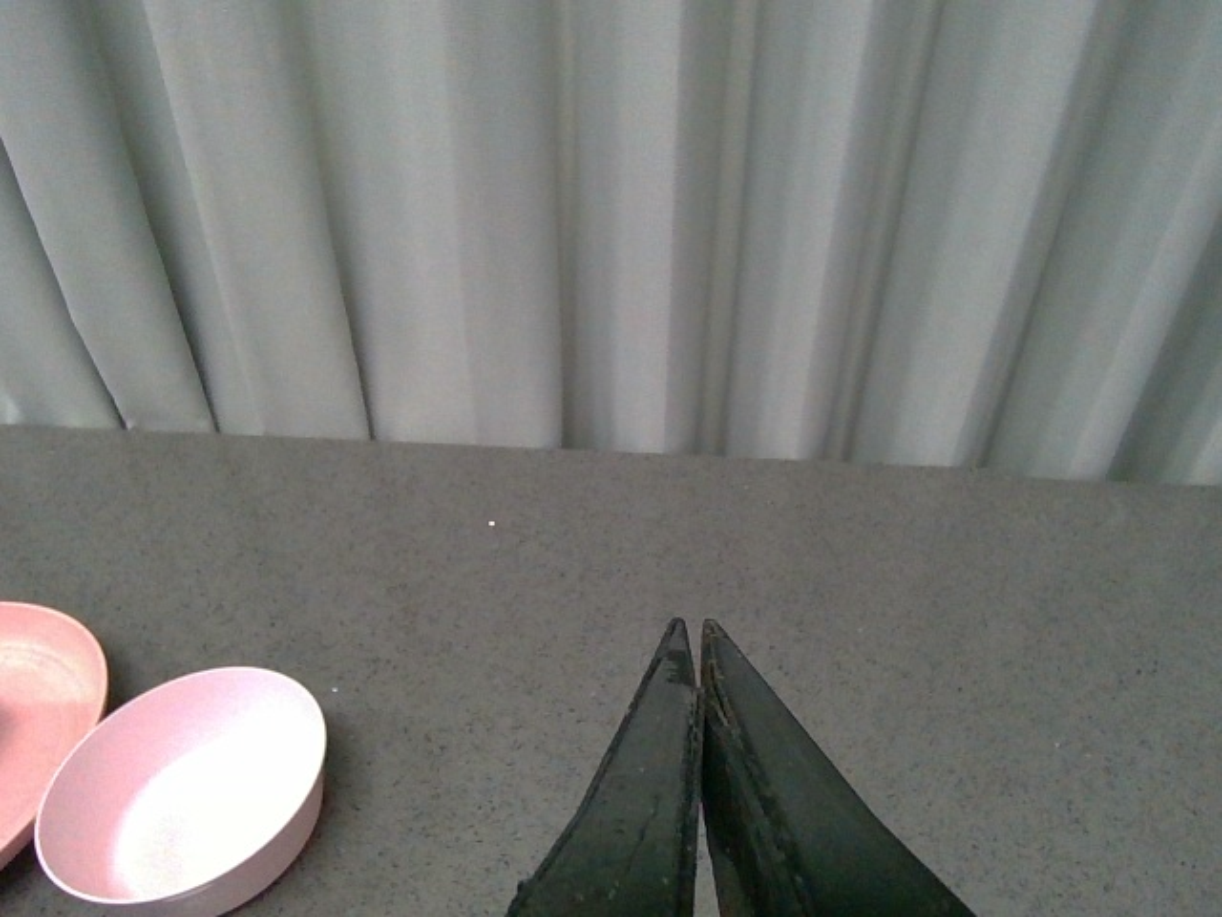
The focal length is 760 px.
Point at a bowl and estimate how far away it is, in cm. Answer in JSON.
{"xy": [180, 810], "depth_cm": 38.0}
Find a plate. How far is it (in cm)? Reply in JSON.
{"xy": [52, 663], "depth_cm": 45.4}
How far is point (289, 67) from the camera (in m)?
0.527
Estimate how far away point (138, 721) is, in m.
0.386
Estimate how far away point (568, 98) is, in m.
0.555
